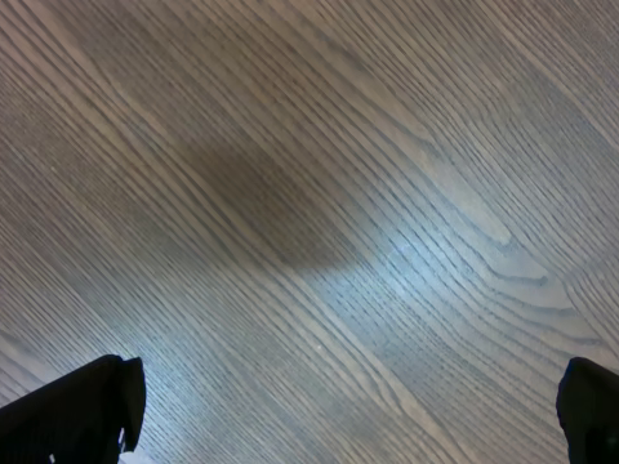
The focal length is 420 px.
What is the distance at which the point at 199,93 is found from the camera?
264mm

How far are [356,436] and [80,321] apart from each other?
199 mm

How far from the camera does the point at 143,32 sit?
0.26 m

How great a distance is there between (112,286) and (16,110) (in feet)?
0.40

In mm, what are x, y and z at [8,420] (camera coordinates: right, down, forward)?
(-49, 31, 71)

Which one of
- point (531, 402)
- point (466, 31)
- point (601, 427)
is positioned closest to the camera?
point (601, 427)

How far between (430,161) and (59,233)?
0.789 ft

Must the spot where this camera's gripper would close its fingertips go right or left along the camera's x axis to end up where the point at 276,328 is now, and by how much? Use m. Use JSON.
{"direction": "left", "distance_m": 0.027}

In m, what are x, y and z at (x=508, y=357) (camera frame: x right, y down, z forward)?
(0.139, 0.087, 0.281)

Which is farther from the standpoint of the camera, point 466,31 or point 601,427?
point 466,31

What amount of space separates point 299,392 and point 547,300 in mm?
181

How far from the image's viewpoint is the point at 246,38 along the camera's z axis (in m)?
0.26

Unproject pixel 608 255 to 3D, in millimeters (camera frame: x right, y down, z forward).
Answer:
(206, 16, 274)

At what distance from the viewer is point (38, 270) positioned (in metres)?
0.28

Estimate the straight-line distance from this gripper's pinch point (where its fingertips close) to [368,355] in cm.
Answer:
19.6

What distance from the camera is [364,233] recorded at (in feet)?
0.90

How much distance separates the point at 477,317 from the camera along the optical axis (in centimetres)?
27.8

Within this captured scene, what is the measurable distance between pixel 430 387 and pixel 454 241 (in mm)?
103

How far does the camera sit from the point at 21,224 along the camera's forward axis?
273 mm

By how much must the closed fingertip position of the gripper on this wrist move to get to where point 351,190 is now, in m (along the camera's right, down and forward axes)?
(0.022, -0.061, 0.175)

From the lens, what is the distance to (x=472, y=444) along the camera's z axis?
0.29 meters

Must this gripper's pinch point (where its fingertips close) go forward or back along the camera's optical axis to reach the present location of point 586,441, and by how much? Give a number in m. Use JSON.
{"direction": "back", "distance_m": 0.019}

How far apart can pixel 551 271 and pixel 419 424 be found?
5.51 inches

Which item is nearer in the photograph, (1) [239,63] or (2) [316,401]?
(1) [239,63]

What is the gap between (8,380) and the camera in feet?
0.93

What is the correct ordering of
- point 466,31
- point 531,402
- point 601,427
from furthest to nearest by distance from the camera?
1. point 531,402
2. point 466,31
3. point 601,427

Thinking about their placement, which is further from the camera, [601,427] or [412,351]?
[412,351]
